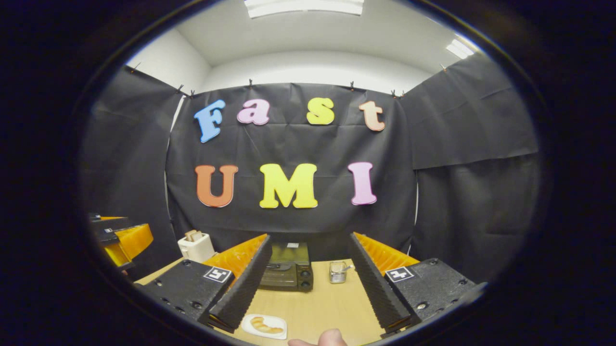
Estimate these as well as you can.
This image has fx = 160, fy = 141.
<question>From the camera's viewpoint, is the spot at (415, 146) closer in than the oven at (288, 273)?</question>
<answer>no</answer>
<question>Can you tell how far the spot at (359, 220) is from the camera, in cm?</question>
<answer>Around 89.8cm.</answer>
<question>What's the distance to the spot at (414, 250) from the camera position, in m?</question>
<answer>It's about 0.788m away.</answer>
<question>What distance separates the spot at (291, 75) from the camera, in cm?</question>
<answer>108.3cm.</answer>
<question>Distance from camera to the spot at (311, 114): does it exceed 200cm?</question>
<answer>no</answer>
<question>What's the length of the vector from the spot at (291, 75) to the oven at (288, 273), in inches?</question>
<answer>Estimated: 61.8in.</answer>
